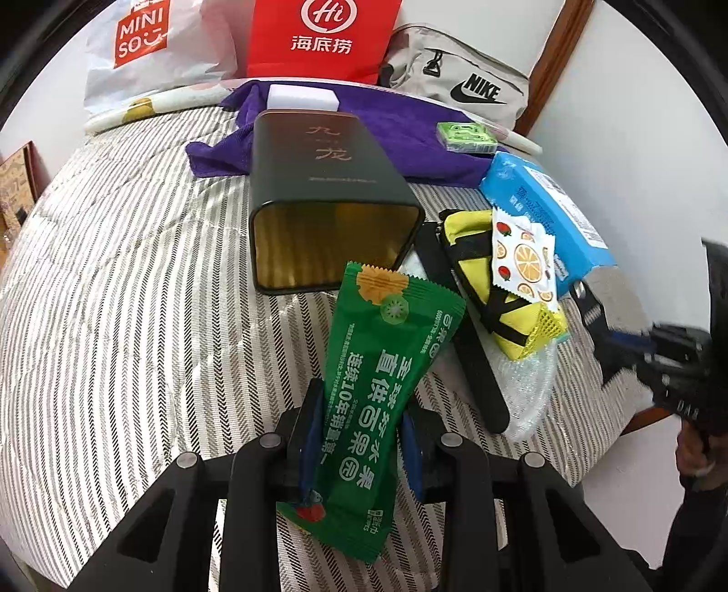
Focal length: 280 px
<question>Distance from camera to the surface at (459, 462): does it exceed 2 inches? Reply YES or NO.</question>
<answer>YES</answer>
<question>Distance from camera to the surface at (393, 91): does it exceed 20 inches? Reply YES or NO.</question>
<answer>NO</answer>
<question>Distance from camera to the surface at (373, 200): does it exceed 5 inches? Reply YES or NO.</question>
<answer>NO</answer>
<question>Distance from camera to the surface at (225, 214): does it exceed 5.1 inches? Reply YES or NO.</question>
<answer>YES</answer>
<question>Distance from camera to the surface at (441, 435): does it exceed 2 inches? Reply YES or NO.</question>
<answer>YES</answer>
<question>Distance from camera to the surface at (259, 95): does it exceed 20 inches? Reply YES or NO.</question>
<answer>NO</answer>
